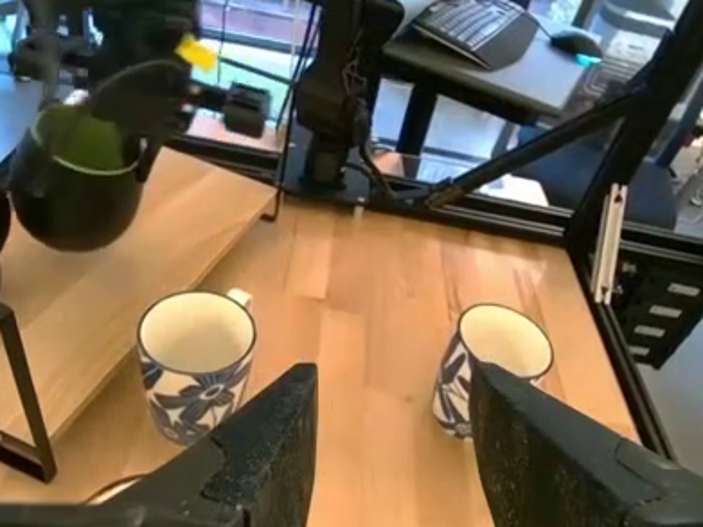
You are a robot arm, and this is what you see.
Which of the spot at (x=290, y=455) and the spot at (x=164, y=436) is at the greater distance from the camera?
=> the spot at (x=164, y=436)
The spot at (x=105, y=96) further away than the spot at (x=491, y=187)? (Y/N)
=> N
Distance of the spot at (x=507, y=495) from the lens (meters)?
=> about 0.087 meters
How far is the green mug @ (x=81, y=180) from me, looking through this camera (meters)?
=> about 0.431 meters
